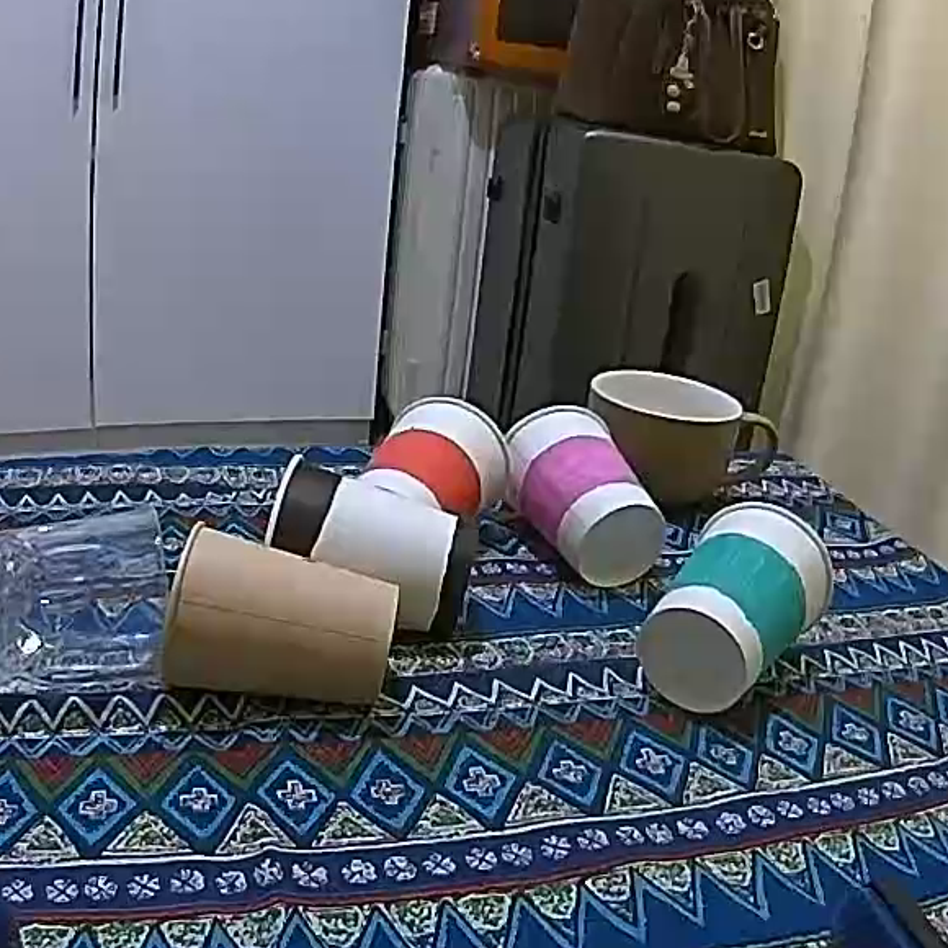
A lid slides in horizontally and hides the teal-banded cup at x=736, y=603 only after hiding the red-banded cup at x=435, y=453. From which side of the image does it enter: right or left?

left

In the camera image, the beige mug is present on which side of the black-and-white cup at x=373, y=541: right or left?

right

